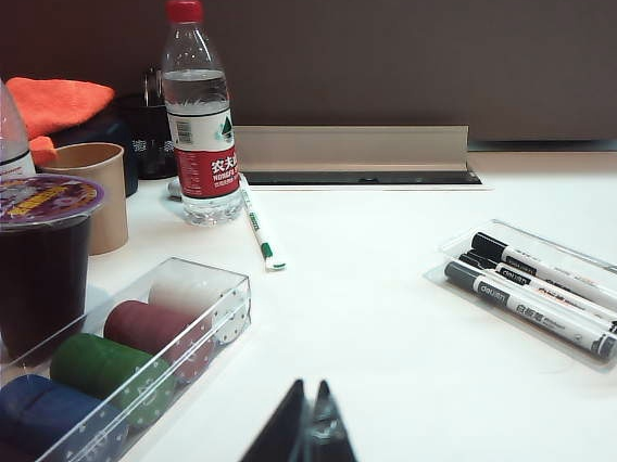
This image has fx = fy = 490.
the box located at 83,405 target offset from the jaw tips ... 14 cm to the left, 14 cm down, 11 cm forward
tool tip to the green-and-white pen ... 37 cm
